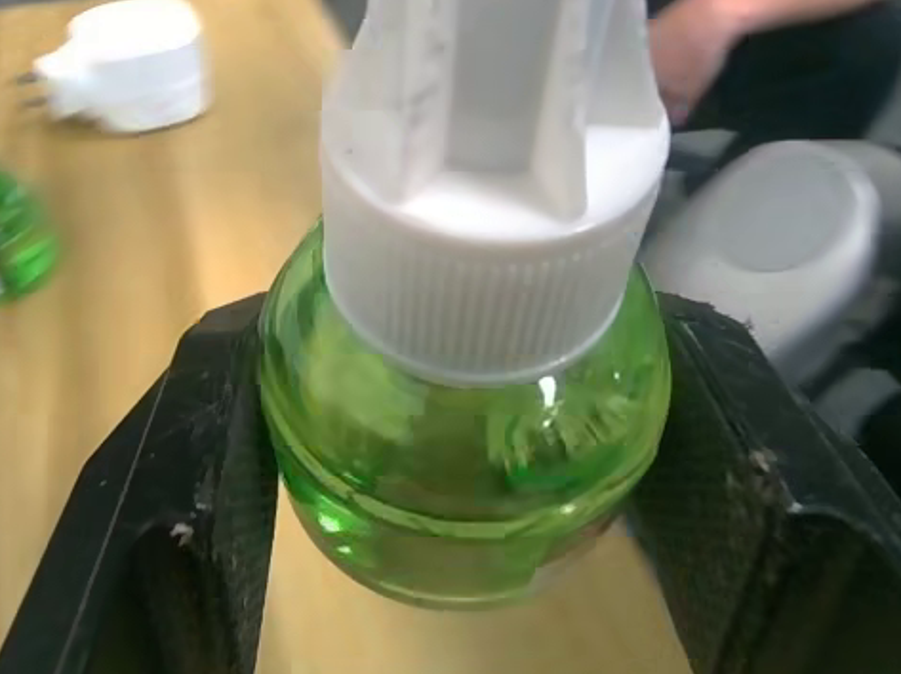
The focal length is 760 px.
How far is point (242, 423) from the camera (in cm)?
6.7
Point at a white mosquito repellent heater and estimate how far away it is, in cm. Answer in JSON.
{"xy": [124, 61], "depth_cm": 33.3}
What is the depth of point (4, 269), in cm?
27.6
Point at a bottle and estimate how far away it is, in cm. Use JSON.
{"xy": [461, 435], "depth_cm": 6.1}
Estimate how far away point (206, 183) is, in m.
0.328
